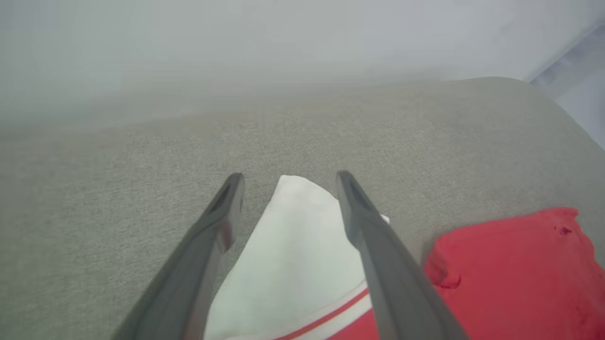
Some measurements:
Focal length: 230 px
How far is the surface at (398,213) from me, looking through this camera? Measure in mm. -> 224 millimeters
How much more distant from the viewpoint is the surface at (87,168) than the surface at (299,303)? Measure in mm. -> 36 millimeters
What distance separates the surface at (131,176) from the surface at (508,265)? Measure in mm. -> 362 millimeters
how far apart the surface at (299,303) and the surface at (87,168)
Measure in mm. -> 221 millimeters
